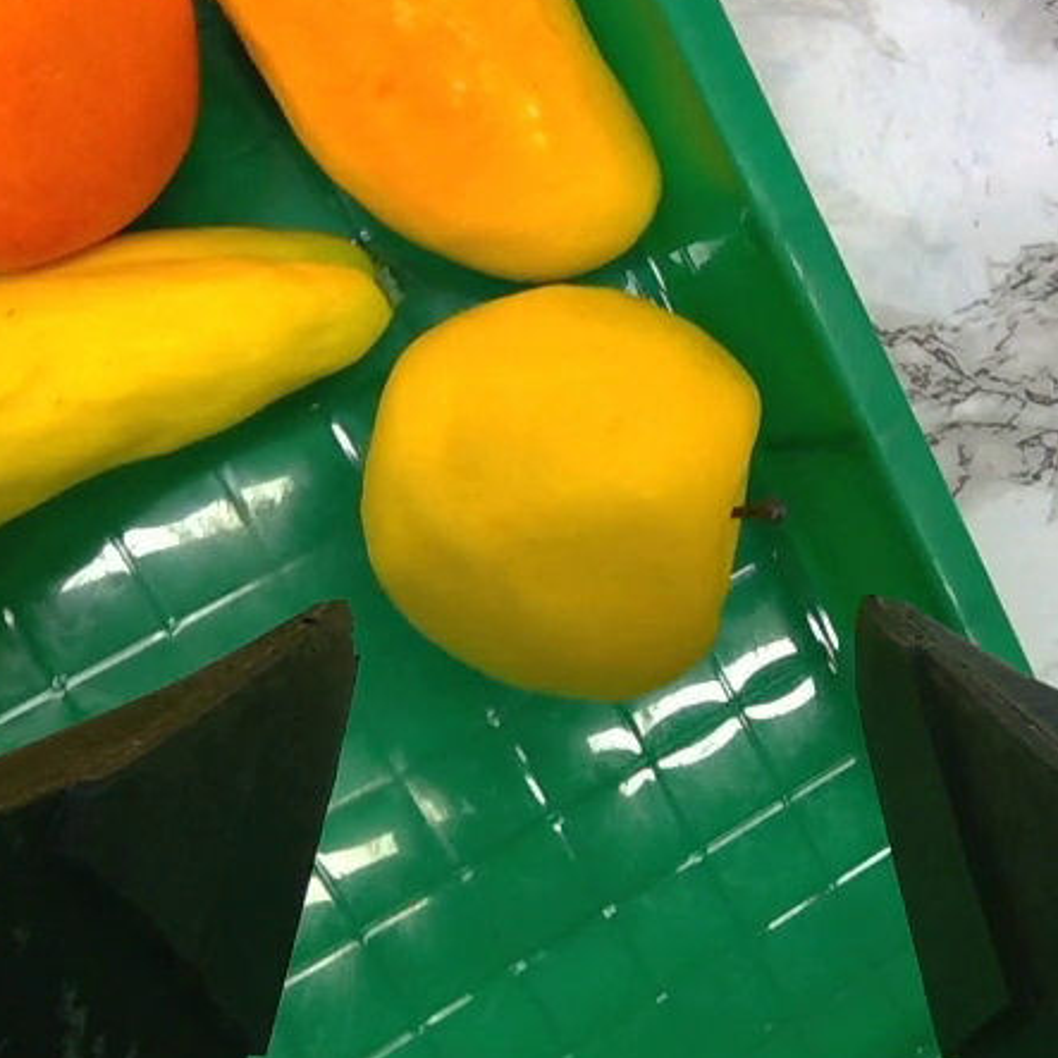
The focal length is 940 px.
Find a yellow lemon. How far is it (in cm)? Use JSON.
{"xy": [560, 488], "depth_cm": 14.8}
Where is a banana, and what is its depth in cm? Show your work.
Pixel: (89, 392)
Edge pixels: (47, 269), (139, 458)
Span in pixels = √((139 - 47)² + (458 - 269)²) = 210 px
Physical span ≈ 3.2 cm
Depth = focal length · physical span / span in pixels = 940 · 3.2 / 210 = 14.3 cm
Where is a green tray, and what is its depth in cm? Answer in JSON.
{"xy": [817, 378], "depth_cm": 17.7}
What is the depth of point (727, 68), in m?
0.16
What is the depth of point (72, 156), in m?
0.15
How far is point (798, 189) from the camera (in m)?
0.17
